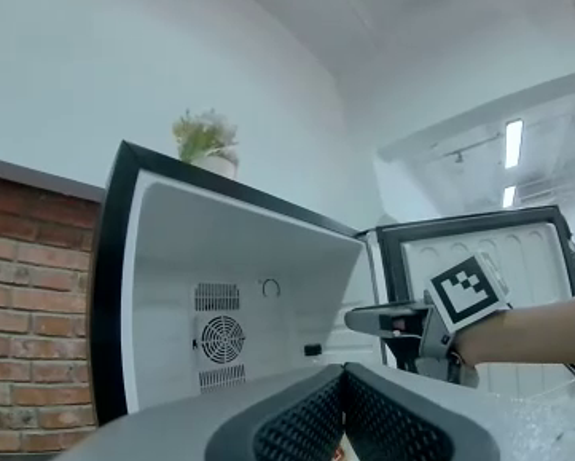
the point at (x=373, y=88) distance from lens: 1714 mm.
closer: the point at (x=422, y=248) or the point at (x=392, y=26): The point at (x=422, y=248).
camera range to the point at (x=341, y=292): 456 mm.
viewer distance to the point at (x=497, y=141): 2394 mm.
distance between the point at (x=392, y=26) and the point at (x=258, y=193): 2429 mm.
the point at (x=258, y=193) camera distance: 292 mm.
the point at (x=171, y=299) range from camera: 385 mm.
